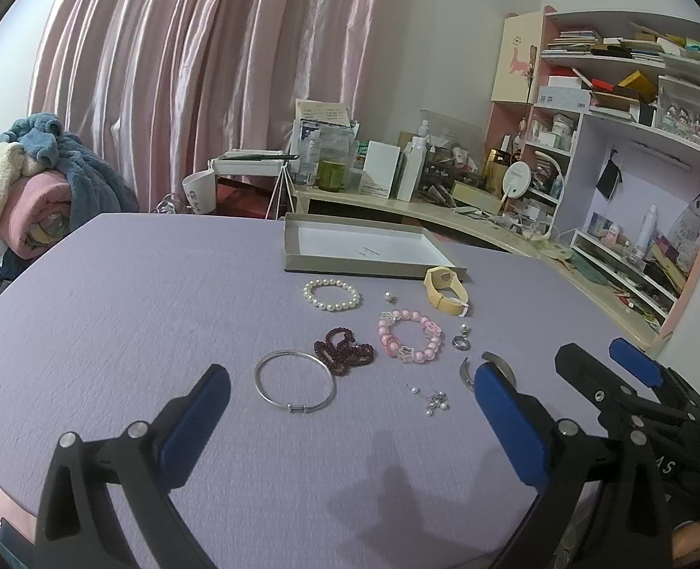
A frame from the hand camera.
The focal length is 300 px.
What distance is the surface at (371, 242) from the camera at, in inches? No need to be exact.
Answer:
22
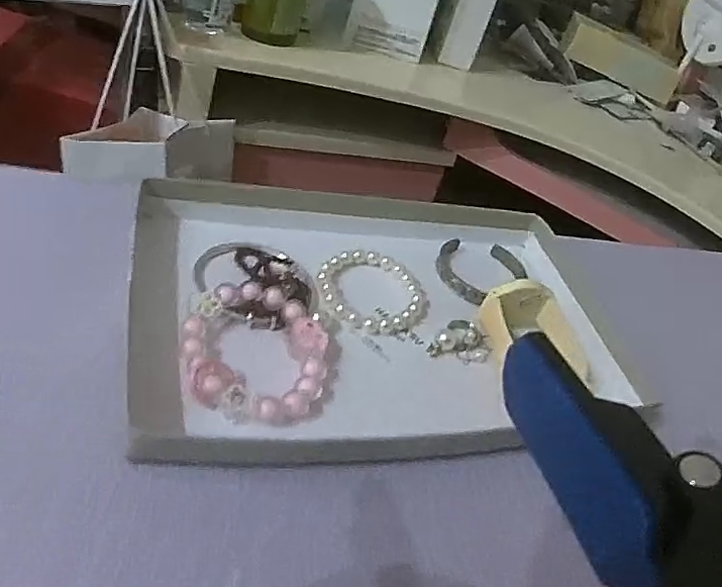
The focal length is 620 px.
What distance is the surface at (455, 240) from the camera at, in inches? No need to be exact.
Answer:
17
